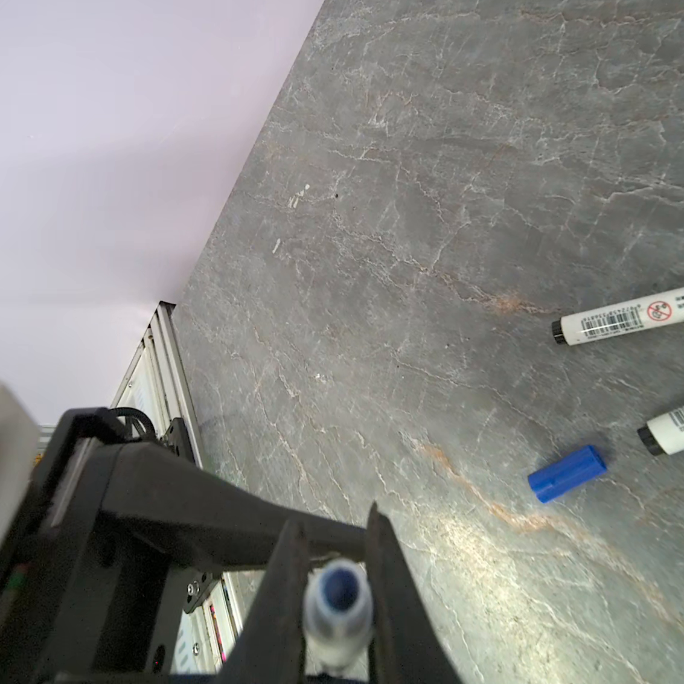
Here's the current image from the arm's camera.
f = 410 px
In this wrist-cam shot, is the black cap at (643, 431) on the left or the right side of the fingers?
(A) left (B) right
(B)
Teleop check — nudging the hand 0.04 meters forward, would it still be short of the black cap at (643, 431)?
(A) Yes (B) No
(A)
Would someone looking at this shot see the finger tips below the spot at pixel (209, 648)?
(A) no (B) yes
(A)
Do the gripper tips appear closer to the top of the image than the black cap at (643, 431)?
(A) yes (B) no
(B)
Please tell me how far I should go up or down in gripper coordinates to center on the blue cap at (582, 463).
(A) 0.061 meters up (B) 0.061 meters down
(B)
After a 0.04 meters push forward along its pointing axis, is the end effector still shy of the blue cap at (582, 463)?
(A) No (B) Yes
(B)
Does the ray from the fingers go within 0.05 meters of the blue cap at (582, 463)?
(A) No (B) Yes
(A)
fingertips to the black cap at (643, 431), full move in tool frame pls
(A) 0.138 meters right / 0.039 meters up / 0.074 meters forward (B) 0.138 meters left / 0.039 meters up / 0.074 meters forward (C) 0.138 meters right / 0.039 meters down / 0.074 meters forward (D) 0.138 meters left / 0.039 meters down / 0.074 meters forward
(C)
